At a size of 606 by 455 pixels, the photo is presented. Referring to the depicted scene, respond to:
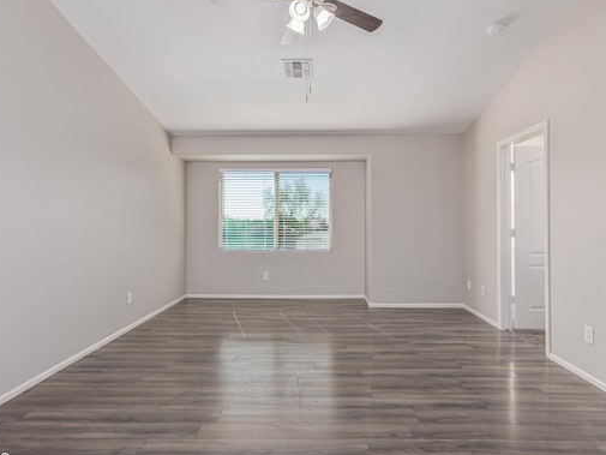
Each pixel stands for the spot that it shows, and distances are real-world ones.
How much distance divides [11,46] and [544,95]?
4214mm

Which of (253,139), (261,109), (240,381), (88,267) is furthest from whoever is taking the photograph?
(253,139)

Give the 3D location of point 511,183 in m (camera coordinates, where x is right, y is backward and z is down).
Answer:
(2.33, -4.34, -0.50)

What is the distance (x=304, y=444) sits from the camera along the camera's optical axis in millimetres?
2072

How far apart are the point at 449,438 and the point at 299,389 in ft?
3.42

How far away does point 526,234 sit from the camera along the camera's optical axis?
435 cm

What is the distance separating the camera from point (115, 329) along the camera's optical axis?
4117 millimetres

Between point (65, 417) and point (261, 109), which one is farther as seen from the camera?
point (261, 109)

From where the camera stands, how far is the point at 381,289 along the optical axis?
5584mm

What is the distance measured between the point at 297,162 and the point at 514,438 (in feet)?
16.0

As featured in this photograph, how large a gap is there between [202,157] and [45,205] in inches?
121

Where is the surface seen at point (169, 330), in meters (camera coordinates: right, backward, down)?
(-1.49, -4.41, 1.15)

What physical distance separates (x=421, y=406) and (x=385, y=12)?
2956 mm

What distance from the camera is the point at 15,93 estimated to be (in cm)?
269

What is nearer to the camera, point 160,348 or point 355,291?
point 160,348

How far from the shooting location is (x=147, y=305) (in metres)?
4.90

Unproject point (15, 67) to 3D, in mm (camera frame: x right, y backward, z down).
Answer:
(-1959, -2691, -1088)

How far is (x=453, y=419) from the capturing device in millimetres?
2319

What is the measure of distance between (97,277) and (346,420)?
8.89 feet

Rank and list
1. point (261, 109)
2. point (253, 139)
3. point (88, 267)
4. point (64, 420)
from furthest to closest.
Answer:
point (253, 139) → point (261, 109) → point (88, 267) → point (64, 420)

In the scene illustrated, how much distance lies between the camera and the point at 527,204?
4.35 meters

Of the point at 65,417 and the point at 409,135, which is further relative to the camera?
the point at 409,135

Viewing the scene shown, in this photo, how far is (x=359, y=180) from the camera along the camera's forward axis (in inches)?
247
